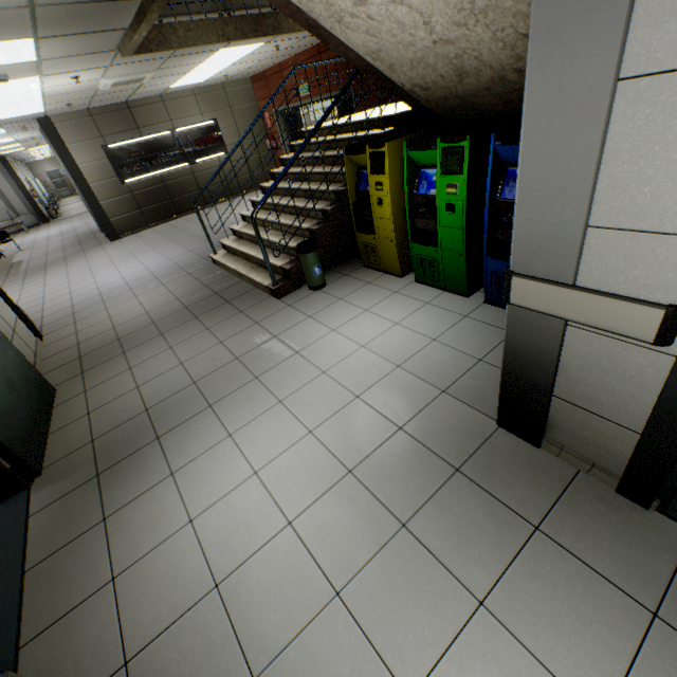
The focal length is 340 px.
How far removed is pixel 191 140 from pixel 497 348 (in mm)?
11769

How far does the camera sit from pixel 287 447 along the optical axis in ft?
8.57

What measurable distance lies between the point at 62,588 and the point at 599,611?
294 cm

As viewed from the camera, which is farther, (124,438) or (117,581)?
(124,438)

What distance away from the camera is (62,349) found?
16.1 ft

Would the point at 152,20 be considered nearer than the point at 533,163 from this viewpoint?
No

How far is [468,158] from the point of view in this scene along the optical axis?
9.78 feet

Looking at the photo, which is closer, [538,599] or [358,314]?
[538,599]

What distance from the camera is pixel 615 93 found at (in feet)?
3.72

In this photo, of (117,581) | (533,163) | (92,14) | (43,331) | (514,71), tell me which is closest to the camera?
(533,163)

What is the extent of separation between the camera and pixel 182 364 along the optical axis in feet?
12.8

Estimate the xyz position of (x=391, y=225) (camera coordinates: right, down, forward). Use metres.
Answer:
(0.65, -1.36, 4.09)

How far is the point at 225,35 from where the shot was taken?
5.46 metres

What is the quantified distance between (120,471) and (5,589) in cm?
87

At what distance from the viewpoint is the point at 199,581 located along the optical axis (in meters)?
1.96

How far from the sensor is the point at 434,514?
1.99 metres

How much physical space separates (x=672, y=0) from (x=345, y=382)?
267 centimetres

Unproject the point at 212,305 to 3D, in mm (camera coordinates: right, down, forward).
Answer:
(-1895, -499, 5074)

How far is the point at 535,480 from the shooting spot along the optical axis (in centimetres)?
203

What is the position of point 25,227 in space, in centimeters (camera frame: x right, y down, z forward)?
(-1540, -544, 1667)

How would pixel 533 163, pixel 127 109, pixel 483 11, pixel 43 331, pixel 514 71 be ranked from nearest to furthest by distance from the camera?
1. pixel 533 163
2. pixel 483 11
3. pixel 514 71
4. pixel 43 331
5. pixel 127 109

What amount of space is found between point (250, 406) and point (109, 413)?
5.16ft

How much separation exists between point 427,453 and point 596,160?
1.83 m
